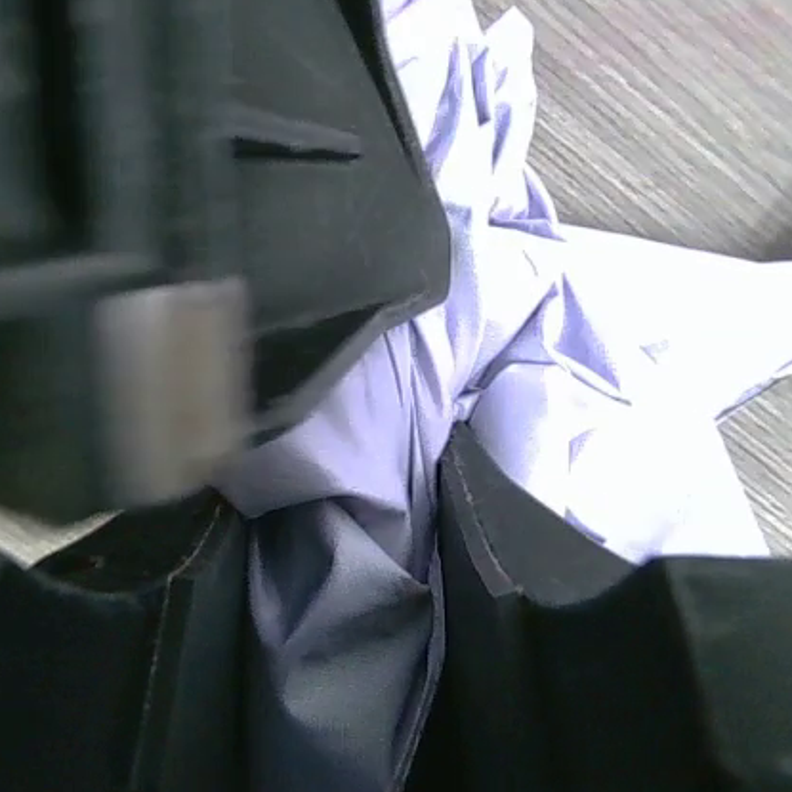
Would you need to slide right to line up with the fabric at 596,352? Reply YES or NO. YES
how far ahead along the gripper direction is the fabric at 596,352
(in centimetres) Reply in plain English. The fabric at 596,352: 1.2 cm.
